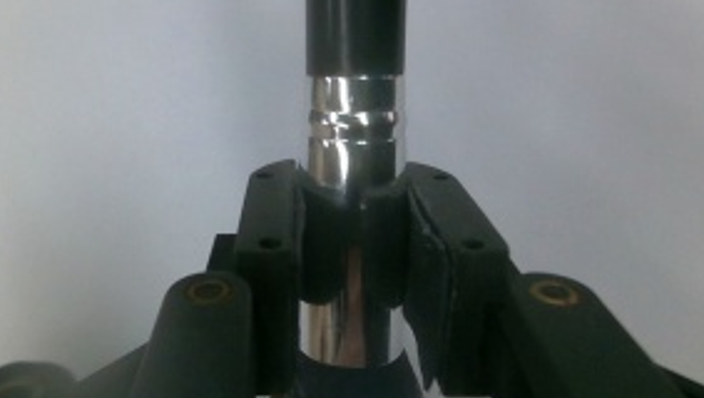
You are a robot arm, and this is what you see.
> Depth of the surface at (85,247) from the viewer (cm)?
Around 17.0 cm.
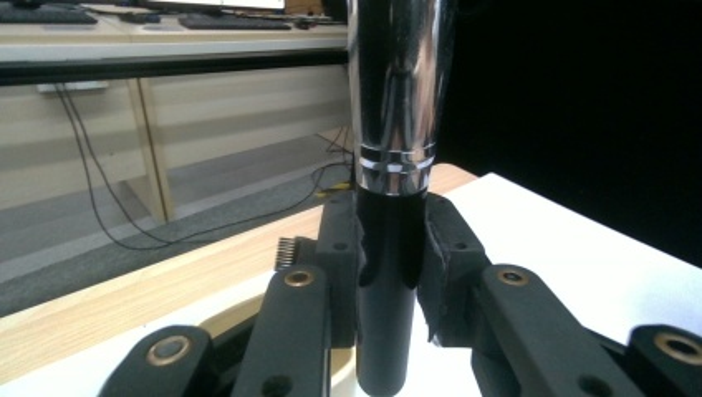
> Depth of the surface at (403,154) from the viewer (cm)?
Around 7.5 cm.
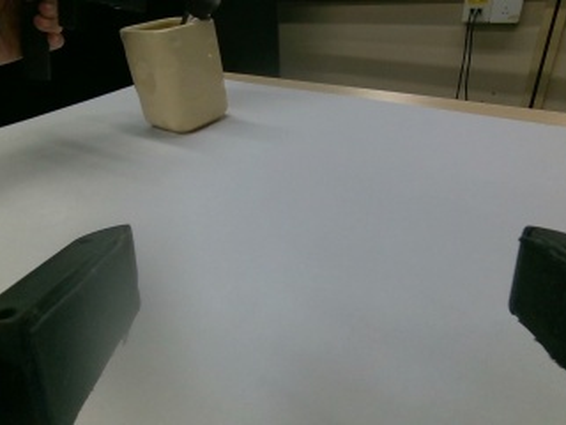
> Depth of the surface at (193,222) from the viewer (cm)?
Around 28.2 cm.
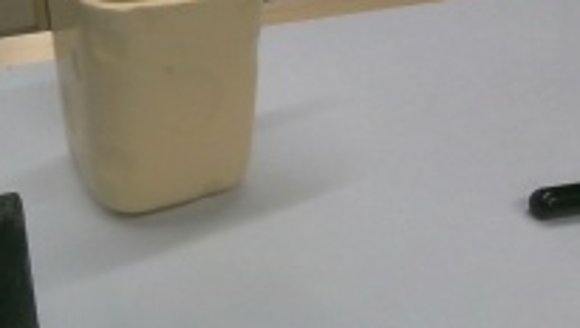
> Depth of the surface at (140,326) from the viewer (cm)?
Around 24.4 cm.
